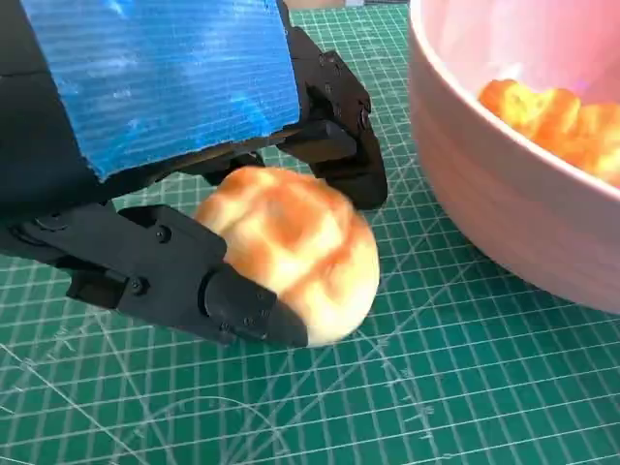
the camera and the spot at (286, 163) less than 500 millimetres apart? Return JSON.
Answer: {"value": true}
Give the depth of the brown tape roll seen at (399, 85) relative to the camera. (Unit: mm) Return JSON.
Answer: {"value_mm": null}
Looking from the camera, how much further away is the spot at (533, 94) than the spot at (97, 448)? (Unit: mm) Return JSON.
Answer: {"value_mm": 31}
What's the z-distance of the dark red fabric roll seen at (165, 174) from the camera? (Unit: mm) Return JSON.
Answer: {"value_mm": null}
